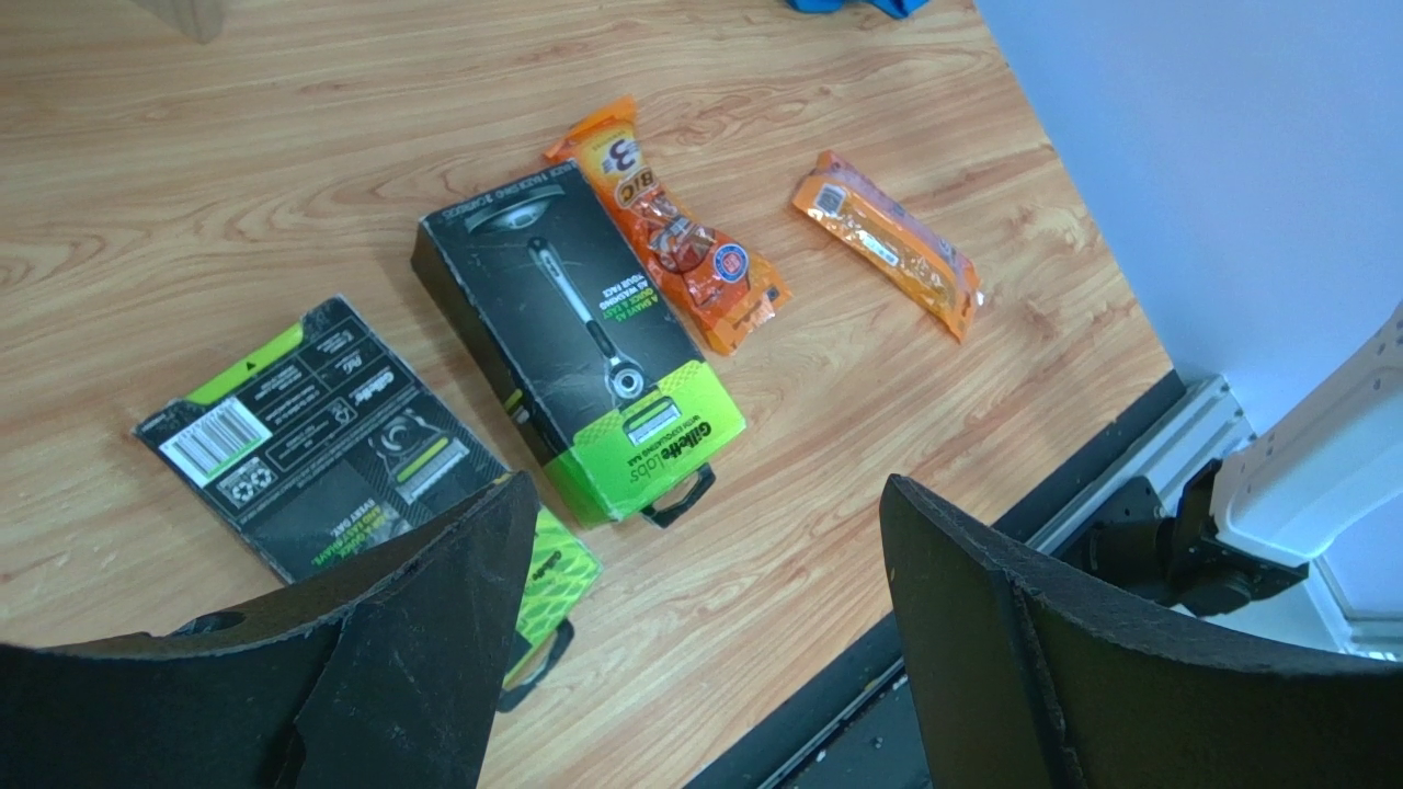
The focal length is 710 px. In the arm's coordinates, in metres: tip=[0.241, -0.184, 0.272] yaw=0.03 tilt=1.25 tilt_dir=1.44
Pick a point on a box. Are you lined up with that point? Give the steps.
Box: pixel (626, 414)
Where the gripper would land if it went straight down: (495, 584)
Gap right in the picture ≈ 0.050 m
Gap up in the picture ≈ 0.086 m
Picture right, in the arm's axes = (cos(yaw), sin(yaw)) = (cos(0.03), sin(0.03)) = (1.000, 0.030)
Picture up, in the arm's axes = (-sin(yaw), cos(yaw)) = (-0.030, 1.000)
Move = gap right × picture right + gap up × picture up = 0.050 × (1.000, 0.030) + 0.086 × (-0.030, 1.000) = (0.047, 0.087) m
Goal = tip + move = (0.241, -0.184) + (0.047, 0.087) = (0.288, -0.097) m
Length of the move = √(0.047² + 0.087²) = 0.099 m
Lined up (within 0.02 m)? 0.099 ≥ 0.02, so no
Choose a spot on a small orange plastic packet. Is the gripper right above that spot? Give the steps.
Small orange plastic packet: pixel (840, 198)
Where the gripper would land if it went straight down: (495, 584)
Gap right in the picture ≈ 0.218 m
Gap up in the picture ≈ 0.289 m
Picture right, in the arm's axes = (cos(yaw), sin(yaw)) = (cos(0.03), sin(0.03)) = (1.000, 0.030)
Picture up, in the arm's axes = (-sin(yaw), cos(yaw)) = (-0.030, 1.000)
Move = gap right × picture right + gap up × picture up = 0.218 × (1.000, 0.030) + 0.289 × (-0.030, 1.000) = (0.209, 0.296) m
Goal = tip + move = (0.241, -0.184) + (0.209, 0.296) = (0.450, 0.112) m
Length of the move = √(0.209² + 0.296²) = 0.362 m
Lined up (within 0.02 m)? 0.362 ≥ 0.02, so no
